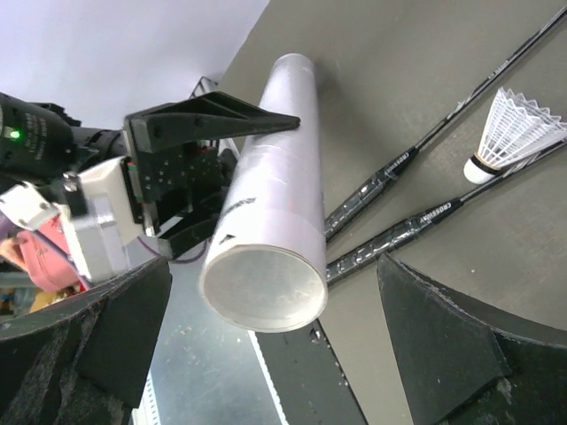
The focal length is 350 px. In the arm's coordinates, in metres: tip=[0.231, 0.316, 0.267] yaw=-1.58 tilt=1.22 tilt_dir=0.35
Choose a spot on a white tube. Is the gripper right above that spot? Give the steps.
White tube: pixel (262, 276)
Going straight down, the gripper lands at: (308, 264)
Error right in the picture ≈ -0.035 m
Error up in the picture ≈ -0.004 m
Picture right, in the arm's axes = (cos(yaw), sin(yaw)) = (cos(-1.58), sin(-1.58)) = (-0.009, -1.000)
Picture up, in the arm's axes = (-sin(yaw), cos(yaw)) = (1.000, -0.009)
Move = error right × picture right + error up × picture up = -0.035 × (-0.009, -1.000) + (-0.004) × (1.000, -0.009) = (-0.004, 0.035) m
Target = tip + move = (0.231, 0.316) + (-0.004, 0.035) = (0.227, 0.351) m
Distance to move = √((-0.004)² + 0.035²) = 0.035 m
Lined up (within 0.02 m)? 0.035 ≥ 0.02, so no
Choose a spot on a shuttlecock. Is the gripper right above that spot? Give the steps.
Shuttlecock: pixel (520, 128)
Going straight down, the gripper lands at: (308, 264)
Error right in the picture ≈ 0.069 m
Error up in the picture ≈ 0.112 m
Picture right, in the arm's axes = (cos(yaw), sin(yaw)) = (cos(-1.58), sin(-1.58)) = (-0.009, -1.000)
Picture up, in the arm's axes = (-sin(yaw), cos(yaw)) = (1.000, -0.009)
Move = error right × picture right + error up × picture up = 0.069 × (-0.009, -1.000) + 0.112 × (1.000, -0.009) = (0.111, -0.070) m
Target = tip + move = (0.231, 0.316) + (0.111, -0.070) = (0.342, 0.246) m
Distance to move = √(0.111² + (-0.070)²) = 0.131 m
Lined up (within 0.02 m)? 0.131 ≥ 0.02, so no
